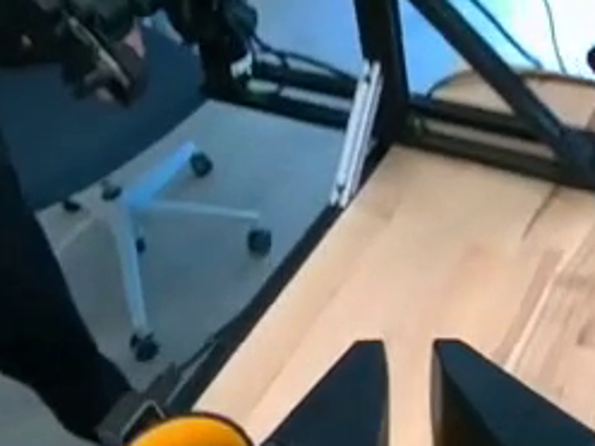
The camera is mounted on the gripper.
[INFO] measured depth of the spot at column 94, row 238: 2.2 m
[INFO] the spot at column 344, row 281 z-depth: 0.8 m
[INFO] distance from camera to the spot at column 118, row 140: 1.6 m
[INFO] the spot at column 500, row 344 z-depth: 0.7 m
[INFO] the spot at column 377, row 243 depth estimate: 0.8 m
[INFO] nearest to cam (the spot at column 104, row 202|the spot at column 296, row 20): the spot at column 104, row 202
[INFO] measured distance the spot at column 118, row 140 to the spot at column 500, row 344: 1.1 m
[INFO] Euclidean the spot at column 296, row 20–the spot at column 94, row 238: 1.2 m
